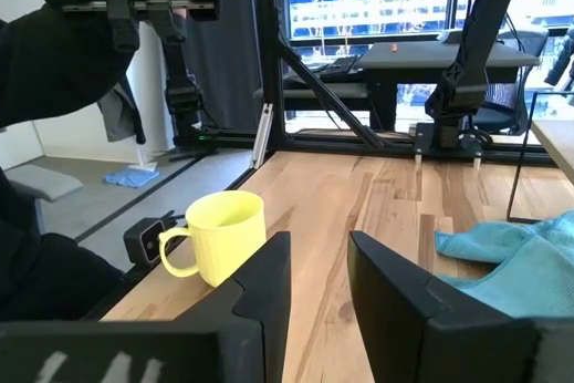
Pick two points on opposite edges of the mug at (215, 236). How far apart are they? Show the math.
Actual span ~ 12.8 cm
Opposite edges: (174, 275), (258, 196)
Apparent span = sqrt((258 - 174)**2 + (275 - 196)**2) = 115 px
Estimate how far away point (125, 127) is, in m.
2.741
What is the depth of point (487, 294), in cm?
35.2
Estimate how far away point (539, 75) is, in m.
3.141
